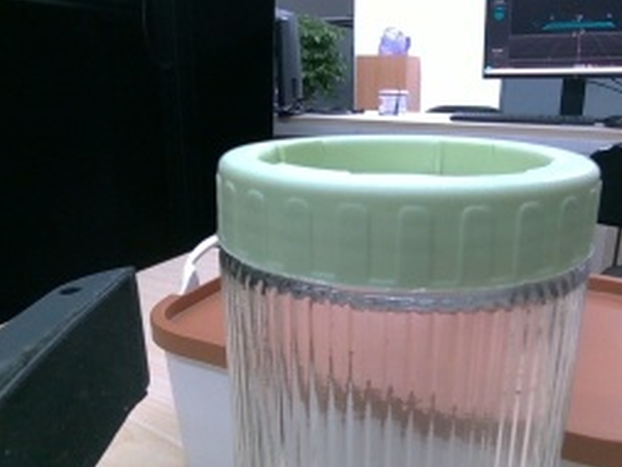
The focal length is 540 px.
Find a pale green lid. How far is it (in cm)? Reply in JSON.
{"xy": [431, 212], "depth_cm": 8.0}
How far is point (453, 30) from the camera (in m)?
4.213
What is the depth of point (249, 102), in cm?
146.4
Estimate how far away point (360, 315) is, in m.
0.086
